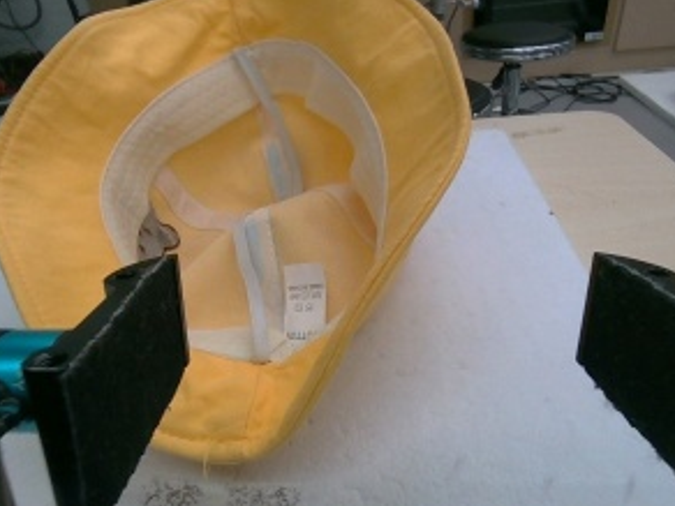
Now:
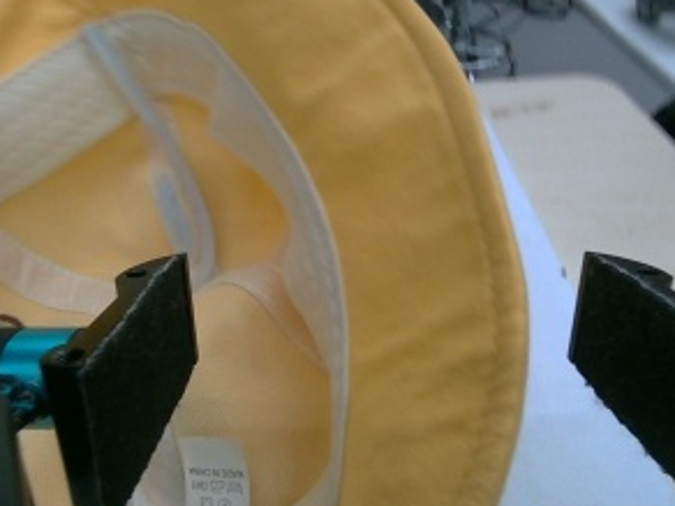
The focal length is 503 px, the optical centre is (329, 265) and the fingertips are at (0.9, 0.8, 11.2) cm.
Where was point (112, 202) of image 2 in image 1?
[235, 163]
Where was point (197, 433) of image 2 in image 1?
[295, 261]
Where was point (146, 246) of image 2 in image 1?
[256, 193]
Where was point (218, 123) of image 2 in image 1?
[312, 98]
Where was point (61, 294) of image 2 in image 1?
[200, 220]
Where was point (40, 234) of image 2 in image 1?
[192, 179]
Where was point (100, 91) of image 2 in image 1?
[239, 88]
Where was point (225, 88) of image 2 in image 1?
[317, 73]
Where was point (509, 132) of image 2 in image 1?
[524, 145]
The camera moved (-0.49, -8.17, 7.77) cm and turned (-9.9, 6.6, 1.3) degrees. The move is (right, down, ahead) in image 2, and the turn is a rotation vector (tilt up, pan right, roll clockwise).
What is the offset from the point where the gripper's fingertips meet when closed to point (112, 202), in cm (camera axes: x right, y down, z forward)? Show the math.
Match in image 1: (235, 163)
Lens distortion: small
With the camera's turn undone = (235, 163) rotated by (9.9, -6.6, -1.3) degrees = (163, 67)
Shift in y = 67 - 202 = -135 px
Pixels from centre = 67 - 265 = -198 px
Depth = (focal length × move down - pixels from centre × move ahead) / shift = (503 × (-8.17) - (-198) × 7.77) / (-135) = (-4109.51 - (-1538.46)) / (-135) = -2571.05 / (-135) = 19.0 cm
Right of the camera = (x - centre x) × depth / focal length = (112 - 329) × 19.0 / 503 = -8.2 cm
Down from the camera = (y - centre y) × depth / focal length = (202 - 265) × 19.0 / 503 = -2.4 cm
From the fingertips = (right, down, depth) - fingertips = (-8.2, -2.4, 19.0) - (0.9, 0.8, 11.2) = (-9.1, -3.2, 7.8) cm
Between the fingers? no
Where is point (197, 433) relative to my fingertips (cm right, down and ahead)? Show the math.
Match in image 1: (295, 261)
Lens distortion: small
With the camera's turn undone = (295, 261) rotated by (9.9, -6.6, -1.3) degrees = (234, 174)
Shift in y = 174 - 433 = -259 px
Pixels from centre = 174 - 265 = -91 px
Depth = (focal length × move down - pixels from centre × move ahead) / shift = (503 × (-8.17) - (-91) × 7.77) / (-259) = (-4109.51 - (-707.07)) / (-259) = -3402.44 / (-259) = 13.1 cm
Right of the camera = (x - centre x) × depth / focal length = (197 - 329) × 13.1 / 503 = -3.4 cm
Down from the camera = (y - centre y) × depth / focal length = (433 - 265) × 13.1 / 503 = 4.4 cm
From the fingertips = (right, down, depth) - fingertips = (-3.4, 4.4, 13.1) - (0.9, 0.8, 11.2) = (-4.3, 3.6, 1.9) cm
Between the fingers? no
